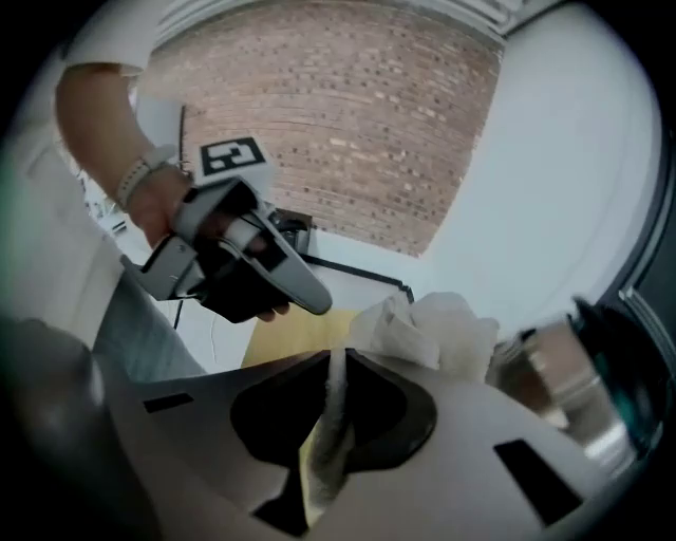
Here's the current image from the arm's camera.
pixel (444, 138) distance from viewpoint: 0.819 m
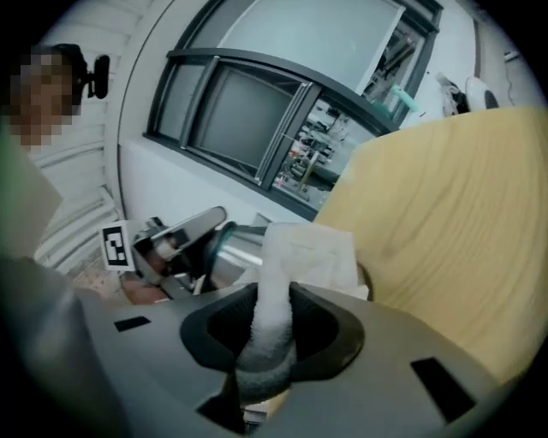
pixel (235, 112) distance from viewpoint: 0.902 m
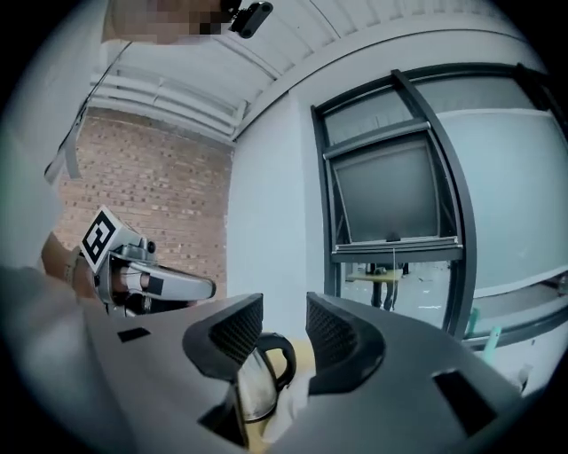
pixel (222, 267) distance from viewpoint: 1.449 m
